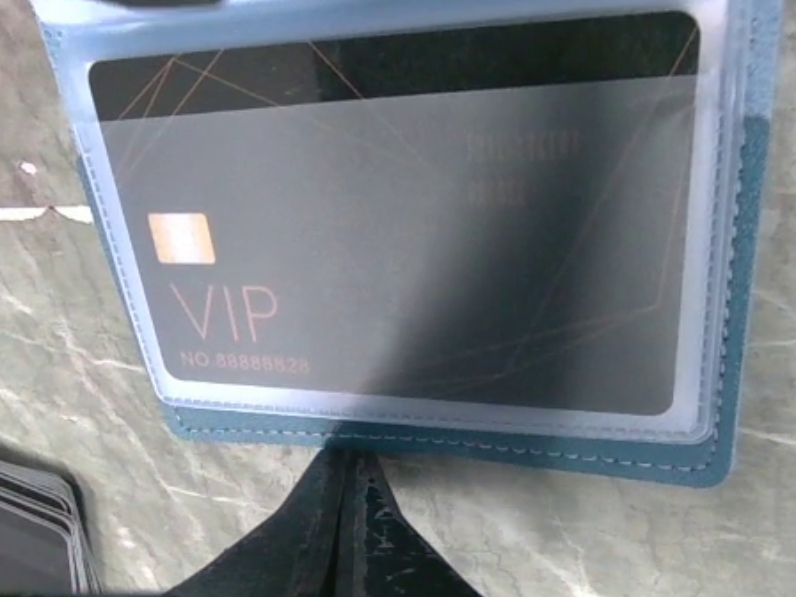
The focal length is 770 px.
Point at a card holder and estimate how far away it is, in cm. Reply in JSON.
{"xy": [523, 445], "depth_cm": 12.5}
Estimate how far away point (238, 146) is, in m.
0.11
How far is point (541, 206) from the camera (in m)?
0.10
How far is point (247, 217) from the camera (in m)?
0.12
